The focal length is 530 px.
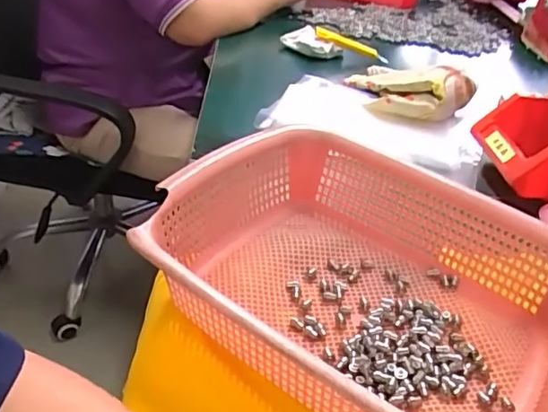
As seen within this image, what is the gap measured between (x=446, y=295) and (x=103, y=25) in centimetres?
83.0

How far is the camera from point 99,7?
966mm

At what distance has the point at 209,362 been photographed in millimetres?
352

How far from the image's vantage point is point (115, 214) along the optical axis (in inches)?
59.06

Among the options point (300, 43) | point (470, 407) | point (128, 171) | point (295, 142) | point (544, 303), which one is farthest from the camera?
point (128, 171)

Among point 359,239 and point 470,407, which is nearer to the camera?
point 470,407

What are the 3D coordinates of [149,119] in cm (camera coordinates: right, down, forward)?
(-23.7, -16.3, 103.6)

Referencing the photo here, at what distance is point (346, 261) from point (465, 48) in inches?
29.49

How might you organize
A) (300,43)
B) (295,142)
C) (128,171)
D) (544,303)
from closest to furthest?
(544,303) → (295,142) → (300,43) → (128,171)

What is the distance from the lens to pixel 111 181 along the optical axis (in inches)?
43.82

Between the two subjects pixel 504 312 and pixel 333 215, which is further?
pixel 333 215

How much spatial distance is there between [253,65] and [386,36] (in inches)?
10.88

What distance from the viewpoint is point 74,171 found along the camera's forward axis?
1.095 meters

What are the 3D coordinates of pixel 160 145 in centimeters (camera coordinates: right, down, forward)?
(-21.4, -11.2, 101.9)

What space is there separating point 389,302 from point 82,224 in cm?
123.6

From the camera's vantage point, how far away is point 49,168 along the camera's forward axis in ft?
3.615

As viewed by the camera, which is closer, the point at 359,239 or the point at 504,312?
the point at 504,312

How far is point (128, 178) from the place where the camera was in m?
1.078

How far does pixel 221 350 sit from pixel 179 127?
0.740m

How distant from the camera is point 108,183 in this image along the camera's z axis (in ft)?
3.670

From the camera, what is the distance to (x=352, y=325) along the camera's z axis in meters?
0.385

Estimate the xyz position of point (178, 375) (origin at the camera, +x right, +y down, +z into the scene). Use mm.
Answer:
(-61, 108, 337)

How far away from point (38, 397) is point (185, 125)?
837mm
